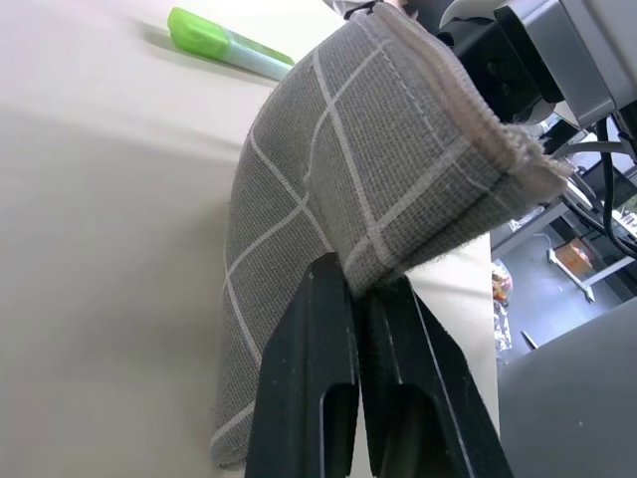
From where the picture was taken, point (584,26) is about 0.114 metres away.
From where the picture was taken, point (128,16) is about 0.280 metres away.
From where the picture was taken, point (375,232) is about 0.072 metres away.
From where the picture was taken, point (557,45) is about 0.121 metres away.
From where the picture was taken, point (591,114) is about 0.124 metres away.
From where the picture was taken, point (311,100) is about 0.113 metres away.
